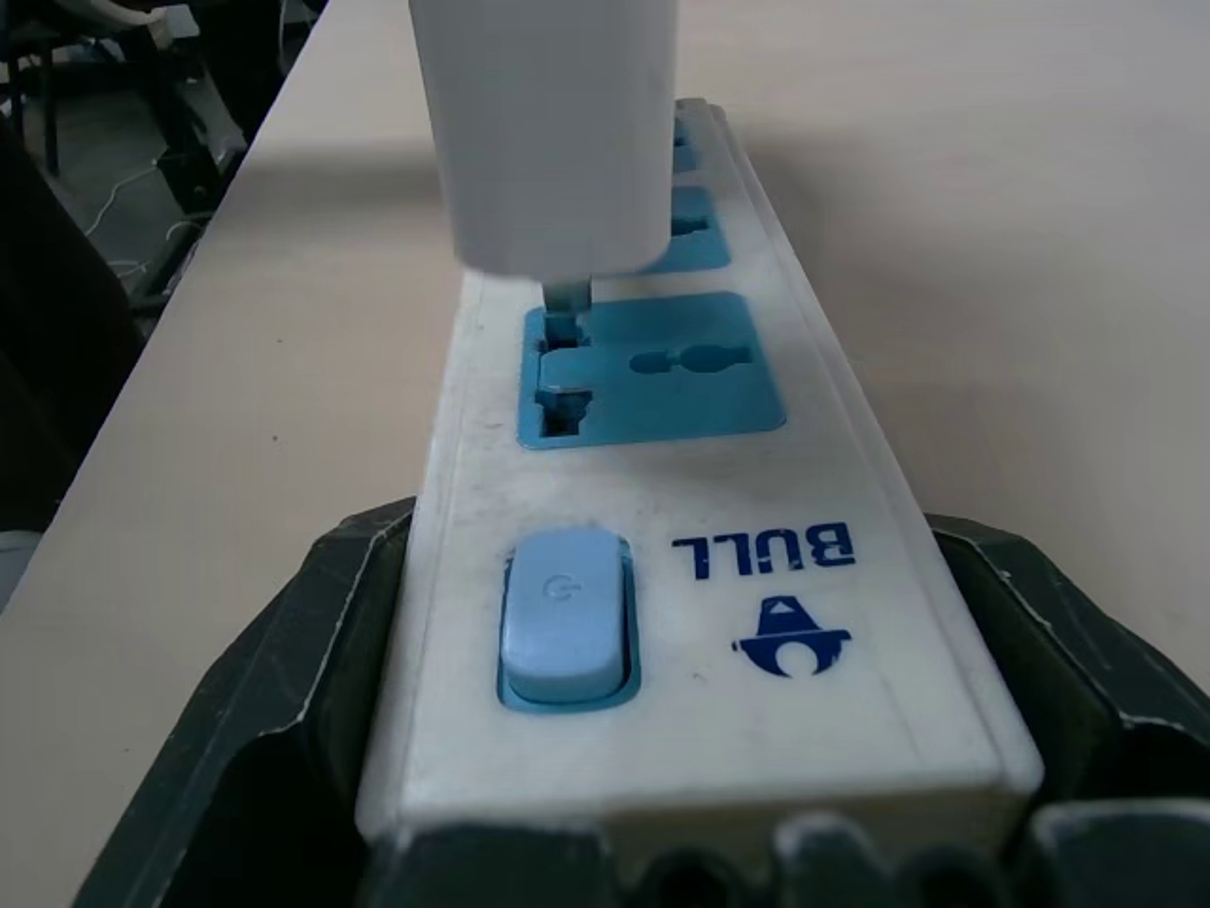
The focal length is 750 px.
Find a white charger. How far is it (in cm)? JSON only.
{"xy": [551, 123], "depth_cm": 6.5}
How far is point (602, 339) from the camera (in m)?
0.10
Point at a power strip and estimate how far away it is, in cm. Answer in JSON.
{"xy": [664, 475], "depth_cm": 8.0}
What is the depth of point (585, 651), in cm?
6.3
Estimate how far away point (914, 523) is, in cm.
7.3
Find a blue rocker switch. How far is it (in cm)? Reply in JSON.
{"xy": [566, 615], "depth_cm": 6.6}
